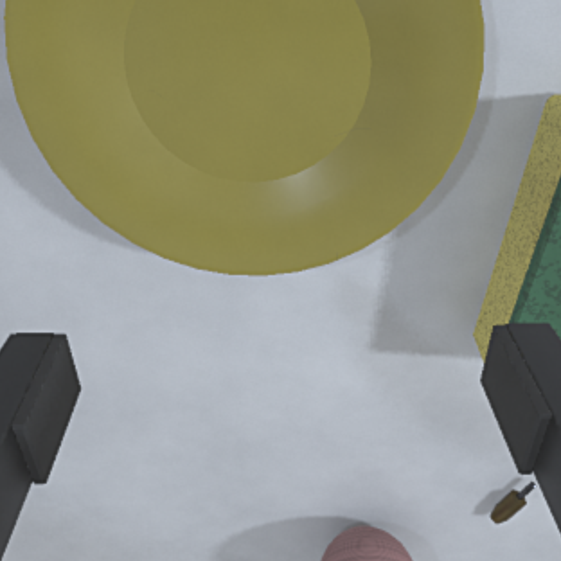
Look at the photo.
Point column 284, row 430 lies at roughly thirty-one centimetres from the camera.
Along the camera's viewing axis, the plug at pixel column 511, row 504 is thirty-three centimetres out.
The actual distance between the plug at pixel column 511, row 504 and point column 461, row 385 is close to nine centimetres.
The range from the camera to the plate at pixel column 243, row 33 is nineteen centimetres.
